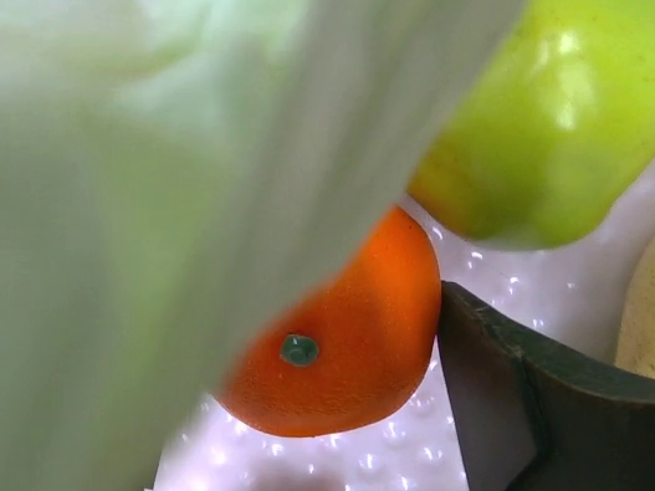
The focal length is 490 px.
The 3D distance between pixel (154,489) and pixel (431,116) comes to 7.7 inches.
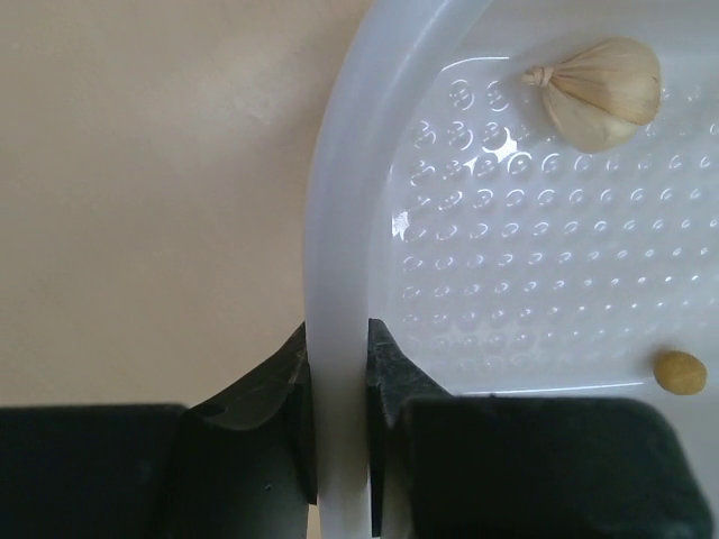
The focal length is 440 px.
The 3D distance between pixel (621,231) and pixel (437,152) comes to 4.2 inches.
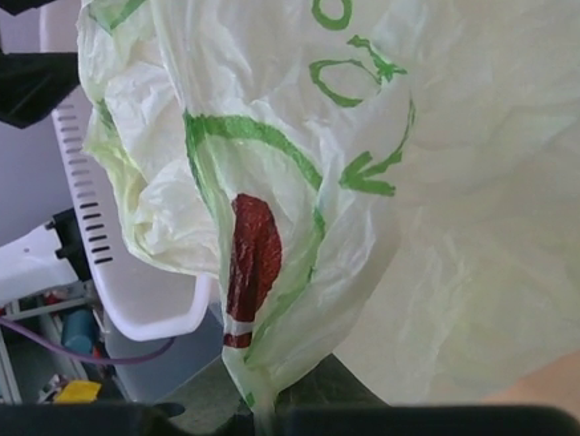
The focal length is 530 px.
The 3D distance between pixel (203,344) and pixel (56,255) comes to 9.2 inches.
